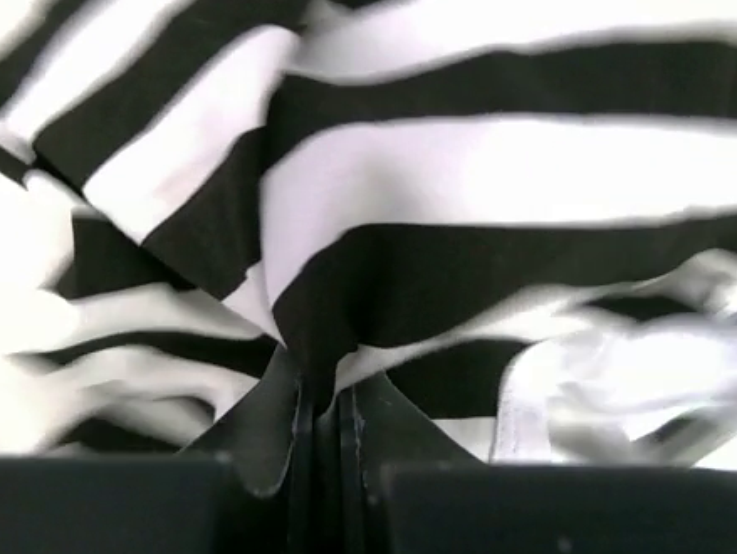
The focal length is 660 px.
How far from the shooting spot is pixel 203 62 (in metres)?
0.186

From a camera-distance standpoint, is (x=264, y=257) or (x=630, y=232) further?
(x=630, y=232)

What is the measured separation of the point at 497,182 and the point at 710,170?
80mm

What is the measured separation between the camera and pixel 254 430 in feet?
0.294

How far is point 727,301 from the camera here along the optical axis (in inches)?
8.96

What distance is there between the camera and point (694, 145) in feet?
0.713

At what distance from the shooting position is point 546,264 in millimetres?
195

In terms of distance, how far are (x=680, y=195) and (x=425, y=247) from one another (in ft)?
0.309

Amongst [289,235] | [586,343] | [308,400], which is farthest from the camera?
[586,343]

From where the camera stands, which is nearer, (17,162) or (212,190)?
(212,190)

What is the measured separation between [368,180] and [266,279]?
0.041 m

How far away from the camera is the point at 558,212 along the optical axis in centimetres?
19.6

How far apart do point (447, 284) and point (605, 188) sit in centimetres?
6.3

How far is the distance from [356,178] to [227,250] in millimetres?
39

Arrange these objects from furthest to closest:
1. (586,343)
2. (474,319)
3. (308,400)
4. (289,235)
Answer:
(586,343) → (474,319) → (289,235) → (308,400)

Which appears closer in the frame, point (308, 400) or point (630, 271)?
point (308, 400)

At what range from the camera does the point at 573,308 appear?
208mm

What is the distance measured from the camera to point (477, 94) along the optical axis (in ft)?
0.647

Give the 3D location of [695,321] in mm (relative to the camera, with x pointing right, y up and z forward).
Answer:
(112, -15, 227)

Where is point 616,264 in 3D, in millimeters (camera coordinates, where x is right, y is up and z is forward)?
(77, 4, 205)

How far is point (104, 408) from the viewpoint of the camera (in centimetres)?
23.5

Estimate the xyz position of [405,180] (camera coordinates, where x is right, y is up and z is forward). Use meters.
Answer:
(0.010, 0.027, 0.182)
